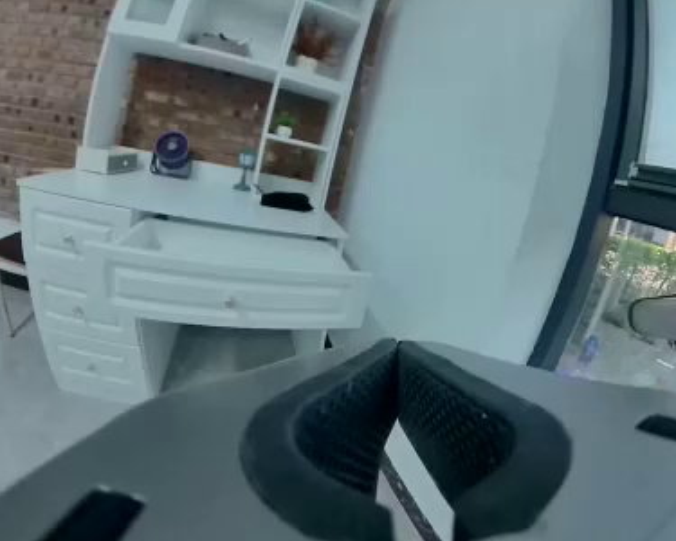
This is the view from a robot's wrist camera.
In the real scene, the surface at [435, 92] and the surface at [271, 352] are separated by 128 cm, point to point.
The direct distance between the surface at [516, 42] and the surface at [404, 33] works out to 73 cm.
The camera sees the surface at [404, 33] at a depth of 89 cm.
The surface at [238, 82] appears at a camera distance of 109 cm.
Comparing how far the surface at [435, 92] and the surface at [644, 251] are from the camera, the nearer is the surface at [644, 251].
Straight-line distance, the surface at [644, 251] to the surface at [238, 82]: 167 cm.
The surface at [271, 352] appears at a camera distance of 132 cm.
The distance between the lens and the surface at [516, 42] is 40 cm.
